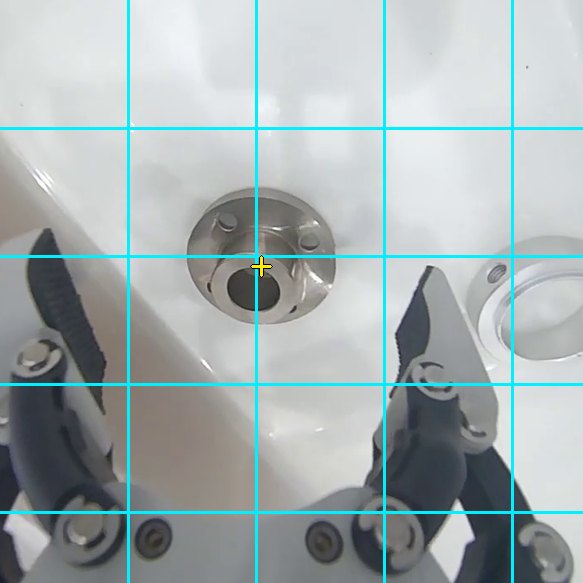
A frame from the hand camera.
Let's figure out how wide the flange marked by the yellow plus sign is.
0.052 m
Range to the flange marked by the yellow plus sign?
0.130 m
